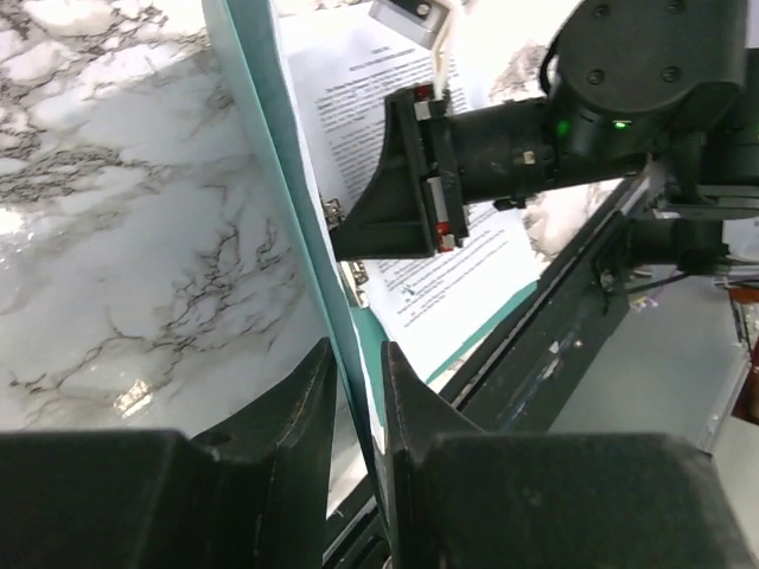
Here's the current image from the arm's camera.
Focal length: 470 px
For the fingertips to be even with the clip at 354,277, the arm must advance 159 mm.
To line up with the clip at 354,277, the gripper must shift left.
